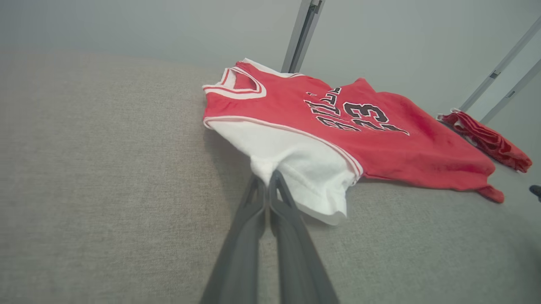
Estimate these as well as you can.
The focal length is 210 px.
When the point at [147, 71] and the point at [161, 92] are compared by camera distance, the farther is the point at [147, 71].
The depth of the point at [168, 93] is 25.0 centimeters.
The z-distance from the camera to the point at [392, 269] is 16.6 centimeters.
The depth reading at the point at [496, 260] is 20.7 centimeters.
